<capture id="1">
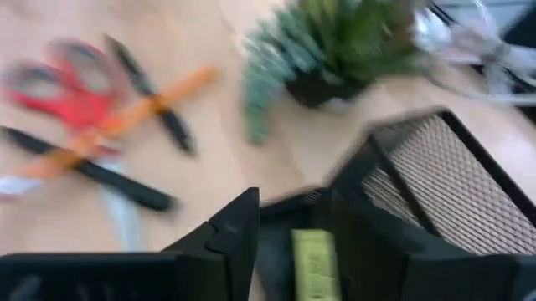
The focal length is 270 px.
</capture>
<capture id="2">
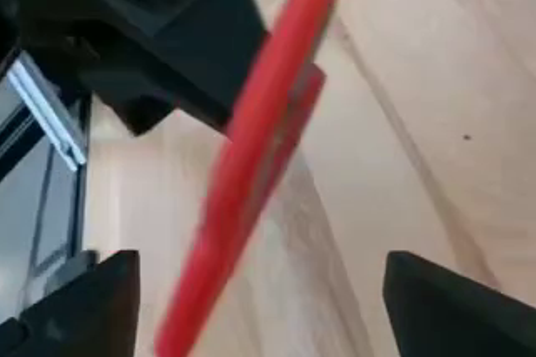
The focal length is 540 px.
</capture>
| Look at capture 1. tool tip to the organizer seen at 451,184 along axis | 24 millimetres |
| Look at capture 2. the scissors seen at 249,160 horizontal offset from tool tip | Left: 2 millimetres |
